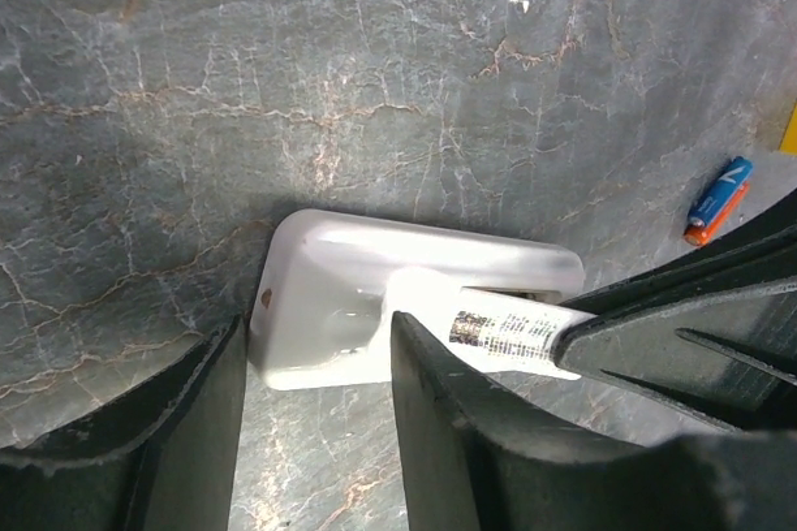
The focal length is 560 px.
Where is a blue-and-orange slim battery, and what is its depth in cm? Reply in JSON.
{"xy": [719, 201], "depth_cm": 28.4}
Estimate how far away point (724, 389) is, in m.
0.179
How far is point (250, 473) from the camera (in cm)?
17.6
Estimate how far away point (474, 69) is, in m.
0.165
